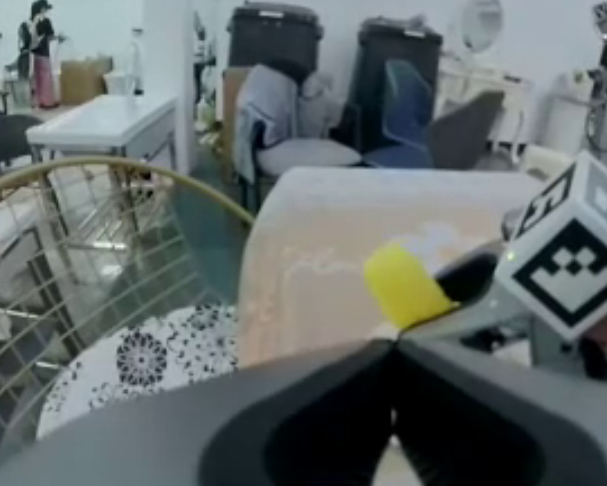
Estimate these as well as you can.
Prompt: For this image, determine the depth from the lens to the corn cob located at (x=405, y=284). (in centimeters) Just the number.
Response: 26.8

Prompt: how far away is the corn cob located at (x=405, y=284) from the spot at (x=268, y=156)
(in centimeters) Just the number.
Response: 111.6

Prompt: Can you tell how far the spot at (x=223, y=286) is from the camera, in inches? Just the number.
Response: 55.9

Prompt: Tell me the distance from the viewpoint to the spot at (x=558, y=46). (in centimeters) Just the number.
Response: 243.8

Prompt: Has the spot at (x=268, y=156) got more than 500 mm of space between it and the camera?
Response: Yes

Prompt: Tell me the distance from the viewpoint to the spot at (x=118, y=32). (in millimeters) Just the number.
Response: 4318

